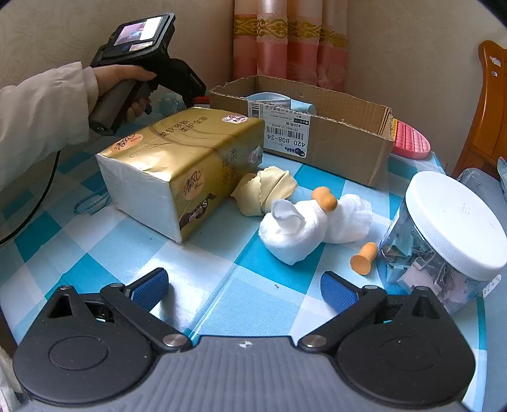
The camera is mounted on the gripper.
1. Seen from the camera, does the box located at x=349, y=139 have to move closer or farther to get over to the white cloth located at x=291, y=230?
Closer.
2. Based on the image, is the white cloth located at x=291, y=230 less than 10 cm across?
Yep.
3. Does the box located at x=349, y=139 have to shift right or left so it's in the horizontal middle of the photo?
Left.
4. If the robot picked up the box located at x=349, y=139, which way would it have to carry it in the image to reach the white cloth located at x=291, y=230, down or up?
Down.
